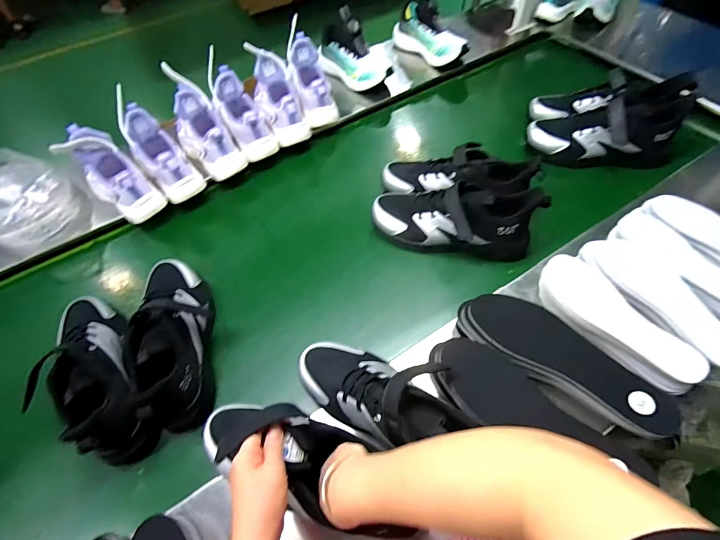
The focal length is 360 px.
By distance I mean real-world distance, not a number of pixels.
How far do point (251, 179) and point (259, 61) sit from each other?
25.4cm

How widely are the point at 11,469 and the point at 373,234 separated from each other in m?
0.68

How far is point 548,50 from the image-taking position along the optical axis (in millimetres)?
1119

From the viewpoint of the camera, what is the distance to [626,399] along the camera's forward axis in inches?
17.60

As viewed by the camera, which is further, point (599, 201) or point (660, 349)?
point (599, 201)

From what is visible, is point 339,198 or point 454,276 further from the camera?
point 339,198

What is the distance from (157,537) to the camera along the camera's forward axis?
1.307 ft

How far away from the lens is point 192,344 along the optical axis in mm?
538

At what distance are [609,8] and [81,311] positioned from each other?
145.5 centimetres

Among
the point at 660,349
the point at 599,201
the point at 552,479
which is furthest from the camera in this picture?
the point at 599,201

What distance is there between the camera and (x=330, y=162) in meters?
0.87

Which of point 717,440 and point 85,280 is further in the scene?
point 717,440

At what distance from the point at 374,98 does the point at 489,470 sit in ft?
3.05

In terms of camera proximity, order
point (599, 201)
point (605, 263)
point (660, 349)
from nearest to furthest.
1. point (660, 349)
2. point (605, 263)
3. point (599, 201)

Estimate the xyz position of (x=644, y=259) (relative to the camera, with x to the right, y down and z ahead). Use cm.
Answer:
(44.3, -1.6, 56.0)

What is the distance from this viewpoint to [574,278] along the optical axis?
537 millimetres

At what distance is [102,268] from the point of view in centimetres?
73.2

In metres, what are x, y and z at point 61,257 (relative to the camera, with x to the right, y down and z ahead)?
(-0.601, -0.024, 0.721)

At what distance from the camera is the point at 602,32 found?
1.04 m

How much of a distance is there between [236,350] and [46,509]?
32.5cm

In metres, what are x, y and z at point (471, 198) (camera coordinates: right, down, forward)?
(0.183, -0.118, 0.593)

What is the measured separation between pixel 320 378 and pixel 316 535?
219 mm

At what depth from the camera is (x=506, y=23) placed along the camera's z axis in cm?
107.1
